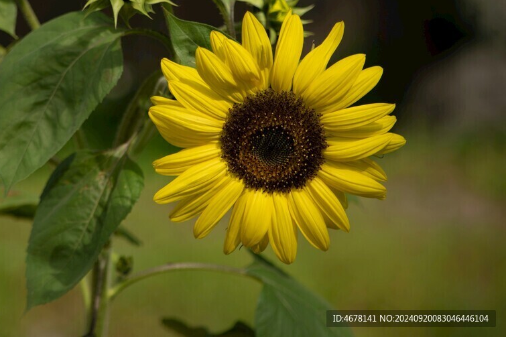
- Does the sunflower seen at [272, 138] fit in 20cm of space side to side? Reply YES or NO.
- YES
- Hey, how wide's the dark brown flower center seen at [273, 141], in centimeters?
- Just about 5.4cm.
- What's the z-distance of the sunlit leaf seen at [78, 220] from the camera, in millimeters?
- 552mm or so.
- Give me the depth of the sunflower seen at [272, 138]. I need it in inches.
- 21.4in, roughly.
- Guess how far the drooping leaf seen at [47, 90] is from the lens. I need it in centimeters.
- Maybe 55.1cm.
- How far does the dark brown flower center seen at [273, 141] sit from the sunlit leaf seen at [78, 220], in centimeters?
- It's about 11.0cm.
